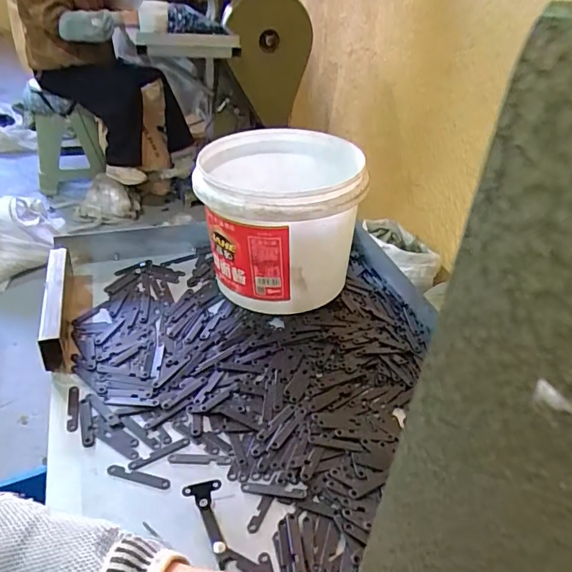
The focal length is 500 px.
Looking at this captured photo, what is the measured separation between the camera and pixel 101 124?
2379mm

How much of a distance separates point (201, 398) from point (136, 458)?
0.259 ft

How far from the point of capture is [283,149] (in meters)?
0.640

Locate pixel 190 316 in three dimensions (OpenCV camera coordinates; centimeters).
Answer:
(-10.7, 3.5, 56.7)

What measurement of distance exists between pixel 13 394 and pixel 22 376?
0.076m

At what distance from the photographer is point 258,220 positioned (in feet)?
1.619

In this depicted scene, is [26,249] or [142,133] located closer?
[26,249]

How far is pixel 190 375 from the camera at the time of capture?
1.613 feet

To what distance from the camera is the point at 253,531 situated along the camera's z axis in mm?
371

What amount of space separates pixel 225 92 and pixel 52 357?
216.7cm

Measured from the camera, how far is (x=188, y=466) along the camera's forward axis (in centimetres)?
41.2

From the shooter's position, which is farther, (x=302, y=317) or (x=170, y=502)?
(x=302, y=317)

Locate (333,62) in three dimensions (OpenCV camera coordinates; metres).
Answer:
(0.215, -1.014, 2.287)

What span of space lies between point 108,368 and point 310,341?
0.206 meters

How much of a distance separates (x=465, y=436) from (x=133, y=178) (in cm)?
239.8

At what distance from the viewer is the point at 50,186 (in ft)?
8.390

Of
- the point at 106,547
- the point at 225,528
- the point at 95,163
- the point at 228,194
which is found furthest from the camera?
the point at 95,163

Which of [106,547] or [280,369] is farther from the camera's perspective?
[280,369]

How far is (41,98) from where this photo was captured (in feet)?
7.793

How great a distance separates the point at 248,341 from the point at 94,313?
7.07 inches

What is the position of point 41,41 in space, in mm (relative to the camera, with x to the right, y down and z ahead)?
(-1058, -1061, 2189)

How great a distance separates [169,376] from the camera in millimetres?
489

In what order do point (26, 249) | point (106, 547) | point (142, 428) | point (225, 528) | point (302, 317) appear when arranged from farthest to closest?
point (26, 249), point (302, 317), point (142, 428), point (225, 528), point (106, 547)
